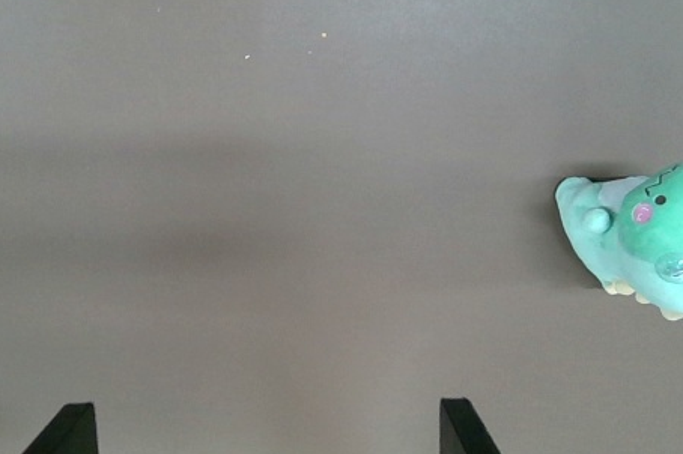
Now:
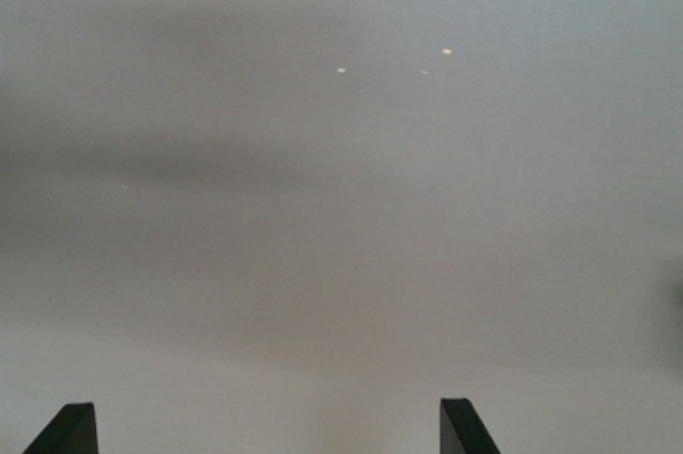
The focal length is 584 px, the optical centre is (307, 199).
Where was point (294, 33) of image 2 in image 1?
[208, 32]
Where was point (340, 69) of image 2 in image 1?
[246, 56]
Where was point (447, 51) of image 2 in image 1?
[324, 35]
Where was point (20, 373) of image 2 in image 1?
[9, 345]
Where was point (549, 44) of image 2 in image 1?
[398, 22]
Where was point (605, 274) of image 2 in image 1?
[477, 200]
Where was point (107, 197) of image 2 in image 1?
[75, 178]
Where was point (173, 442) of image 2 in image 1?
[145, 397]
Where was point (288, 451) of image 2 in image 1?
[244, 393]
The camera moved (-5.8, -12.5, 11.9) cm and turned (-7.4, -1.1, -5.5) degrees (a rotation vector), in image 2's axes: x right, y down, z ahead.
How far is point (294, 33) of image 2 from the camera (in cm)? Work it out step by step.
Match in image 1: (208, 32)
Lens distortion: small
With the camera's turn undone = (208, 32) rotated by (7.4, 1.1, 5.5) degrees = (236, -61)
Disparity in y = -61 − 33 = -94 px
Pixels from centre = -61 − 199 = -260 px
Depth = (focal length × move down − pixels from centre × move ahead) ÷ disparity = (584 × (-12.5) − (-260) × 11.9) ÷ (-94) = (-7300 − (-3094)) ÷ (-94) = -4206 ÷ (-94) = 44.7 cm
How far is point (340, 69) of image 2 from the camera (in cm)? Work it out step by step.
Match in image 1: (246, 56)
Lens distortion: small
With the camera's turn undone = (246, 56) rotated by (7.4, 1.1, 5.5) degrees = (273, -32)
Disparity in y = -32 − 69 = -101 px
Pixels from centre = -32 − 199 = -231 px
Depth = (focal length × move down − pixels from centre × move ahead) ÷ disparity = (584 × (-12.5) − (-231) × 11.9) ÷ (-101) = (-7300 − (-2748.9)) ÷ (-101) = -4551.1 ÷ (-101) = 45.1 cm
